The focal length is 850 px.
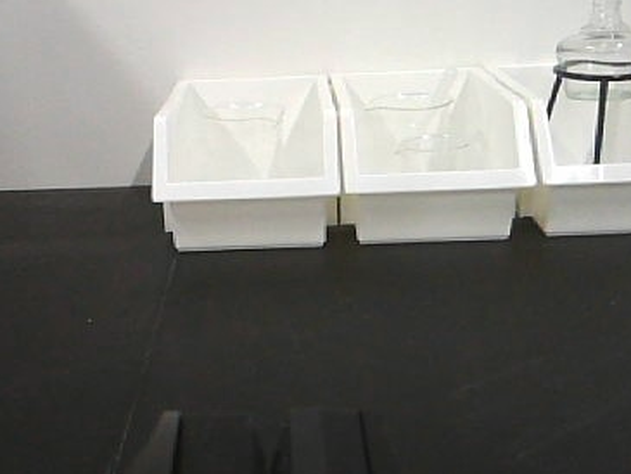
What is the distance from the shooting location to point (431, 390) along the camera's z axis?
50.3cm

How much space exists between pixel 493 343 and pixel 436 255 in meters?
0.154

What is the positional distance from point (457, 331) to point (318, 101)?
0.328 meters

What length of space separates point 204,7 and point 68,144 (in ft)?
0.673

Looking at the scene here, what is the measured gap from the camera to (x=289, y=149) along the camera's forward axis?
2.794 ft

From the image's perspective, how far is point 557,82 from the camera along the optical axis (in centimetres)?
77.7

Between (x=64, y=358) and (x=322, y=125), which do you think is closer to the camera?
(x=64, y=358)

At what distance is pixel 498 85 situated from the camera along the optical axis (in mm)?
790

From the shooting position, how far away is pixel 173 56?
0.872 meters

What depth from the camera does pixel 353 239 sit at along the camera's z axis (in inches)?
29.19

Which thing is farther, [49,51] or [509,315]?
[49,51]

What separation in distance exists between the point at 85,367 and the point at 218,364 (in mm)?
86

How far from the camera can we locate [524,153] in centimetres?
70.2

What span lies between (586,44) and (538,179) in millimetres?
130

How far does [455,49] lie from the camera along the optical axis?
88.4 cm

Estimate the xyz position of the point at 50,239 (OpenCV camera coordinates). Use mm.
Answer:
(-240, 2, 763)

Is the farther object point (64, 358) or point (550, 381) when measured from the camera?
point (64, 358)

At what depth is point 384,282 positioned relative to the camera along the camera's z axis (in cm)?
65.1

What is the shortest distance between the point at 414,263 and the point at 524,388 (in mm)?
200

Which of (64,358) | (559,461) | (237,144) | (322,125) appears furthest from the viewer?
(237,144)

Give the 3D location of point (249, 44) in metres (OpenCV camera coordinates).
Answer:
(-0.067, -0.196, 0.871)

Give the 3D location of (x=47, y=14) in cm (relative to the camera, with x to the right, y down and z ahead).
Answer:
(-26.9, -22.3, 85.1)

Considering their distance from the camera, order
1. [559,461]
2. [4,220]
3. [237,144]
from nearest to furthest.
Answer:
1. [559,461]
2. [4,220]
3. [237,144]
